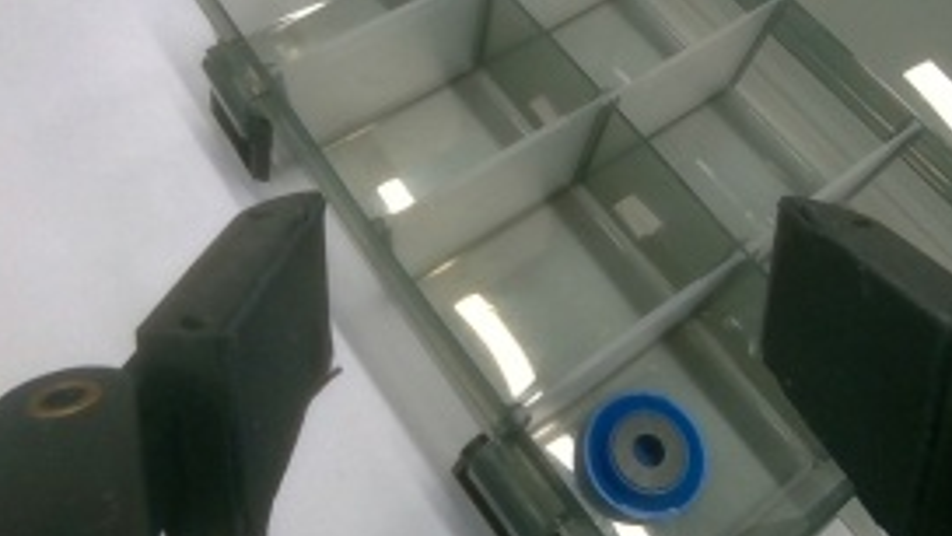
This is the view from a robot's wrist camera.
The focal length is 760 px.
How wide does the hand have to open to take the small blue disc, in centimetres? Number only.
=> 2.7
What's the distance from my viewpoint to the small blue disc, in centimetres? Number only.
=> 17.9
